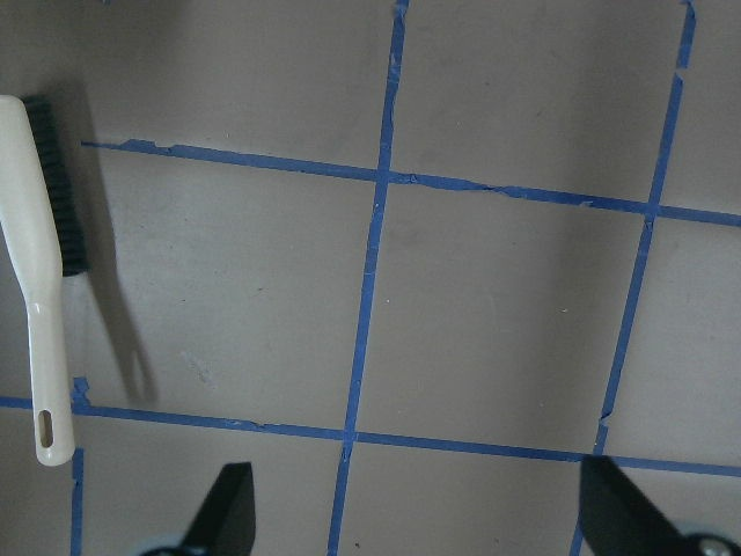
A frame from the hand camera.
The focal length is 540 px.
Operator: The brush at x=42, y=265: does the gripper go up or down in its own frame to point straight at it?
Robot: Go up.
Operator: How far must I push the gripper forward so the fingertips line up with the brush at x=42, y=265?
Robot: Roughly 25.6 centimeters.
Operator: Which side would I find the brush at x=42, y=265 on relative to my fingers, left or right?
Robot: Hmm, left.
